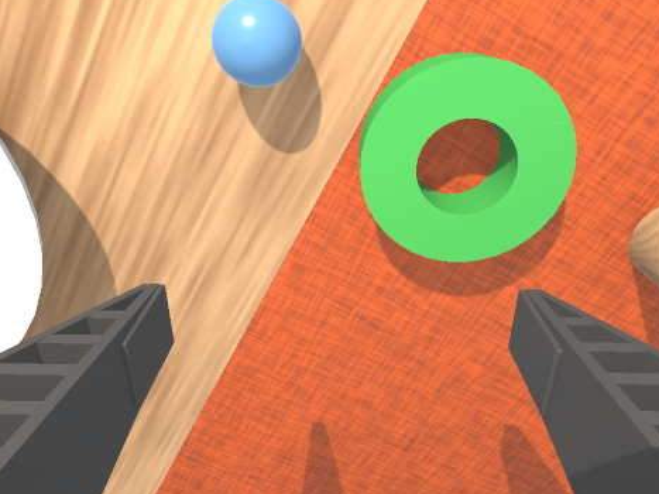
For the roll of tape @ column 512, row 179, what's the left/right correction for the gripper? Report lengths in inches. Should be 2.2 inches to the right.
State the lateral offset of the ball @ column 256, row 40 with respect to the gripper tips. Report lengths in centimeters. Something like 2.4 centimeters to the left.
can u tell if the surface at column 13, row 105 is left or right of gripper I'd say left.
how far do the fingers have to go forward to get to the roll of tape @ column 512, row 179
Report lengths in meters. Around 0.062 meters forward.
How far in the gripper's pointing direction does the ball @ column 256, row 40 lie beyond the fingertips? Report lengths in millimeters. Around 56 millimeters forward.
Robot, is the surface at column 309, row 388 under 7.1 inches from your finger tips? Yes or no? Yes.
